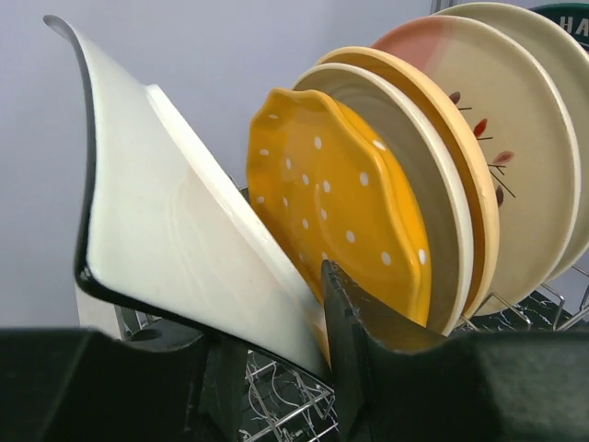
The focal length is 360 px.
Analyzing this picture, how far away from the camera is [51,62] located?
38.9cm

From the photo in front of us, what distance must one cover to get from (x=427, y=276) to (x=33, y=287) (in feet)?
1.86

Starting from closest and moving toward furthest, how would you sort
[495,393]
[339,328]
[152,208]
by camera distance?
[495,393]
[152,208]
[339,328]

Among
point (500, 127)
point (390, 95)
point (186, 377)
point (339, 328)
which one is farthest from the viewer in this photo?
point (500, 127)

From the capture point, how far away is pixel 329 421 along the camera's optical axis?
527 millimetres

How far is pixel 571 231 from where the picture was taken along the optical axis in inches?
7.47

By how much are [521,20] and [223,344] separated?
0.23 metres

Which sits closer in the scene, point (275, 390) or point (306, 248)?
point (306, 248)

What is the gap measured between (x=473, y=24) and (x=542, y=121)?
0.236 feet

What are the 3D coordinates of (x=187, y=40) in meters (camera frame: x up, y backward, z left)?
(0.234, -0.451, 0.138)

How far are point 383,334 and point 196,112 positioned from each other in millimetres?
496

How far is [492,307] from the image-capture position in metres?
0.23

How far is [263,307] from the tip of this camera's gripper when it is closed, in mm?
46

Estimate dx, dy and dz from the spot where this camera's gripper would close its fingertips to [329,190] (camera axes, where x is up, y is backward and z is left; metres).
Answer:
(0.038, -0.049, -0.020)

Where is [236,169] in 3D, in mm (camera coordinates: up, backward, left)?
(91, -598, 99)

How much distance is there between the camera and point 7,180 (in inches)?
16.74

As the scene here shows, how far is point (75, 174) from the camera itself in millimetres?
463

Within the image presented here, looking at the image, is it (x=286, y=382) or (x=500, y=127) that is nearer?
(x=500, y=127)

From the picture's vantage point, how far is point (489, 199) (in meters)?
0.18

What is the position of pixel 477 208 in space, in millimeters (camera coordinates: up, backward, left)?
(8, -175, -89)

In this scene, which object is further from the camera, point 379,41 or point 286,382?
point 286,382

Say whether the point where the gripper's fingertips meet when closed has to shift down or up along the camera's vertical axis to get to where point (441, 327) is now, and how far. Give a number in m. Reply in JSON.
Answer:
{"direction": "down", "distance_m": 0.035}

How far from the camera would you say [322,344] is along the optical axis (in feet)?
0.43

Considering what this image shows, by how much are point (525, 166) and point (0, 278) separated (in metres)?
0.61

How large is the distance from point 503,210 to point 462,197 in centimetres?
6.5

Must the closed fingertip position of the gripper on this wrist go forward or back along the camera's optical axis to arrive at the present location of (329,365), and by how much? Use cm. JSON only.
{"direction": "back", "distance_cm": 2.2}

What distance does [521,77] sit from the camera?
19.5 centimetres
